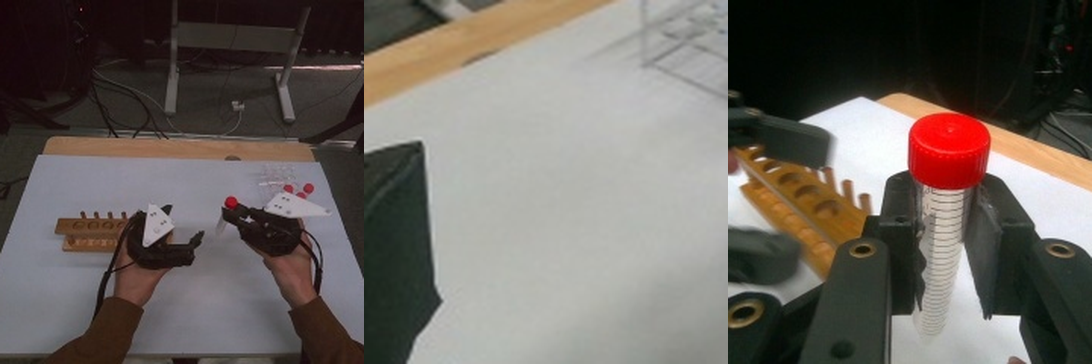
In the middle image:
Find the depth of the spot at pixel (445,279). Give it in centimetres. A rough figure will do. 30 centimetres
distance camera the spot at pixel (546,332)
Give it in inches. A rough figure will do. 11 inches
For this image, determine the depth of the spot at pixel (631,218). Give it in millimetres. 319 millimetres
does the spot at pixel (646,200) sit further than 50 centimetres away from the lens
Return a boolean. False
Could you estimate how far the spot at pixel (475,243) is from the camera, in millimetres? 318 millimetres
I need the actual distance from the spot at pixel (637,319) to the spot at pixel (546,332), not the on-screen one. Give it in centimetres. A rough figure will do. 4 centimetres
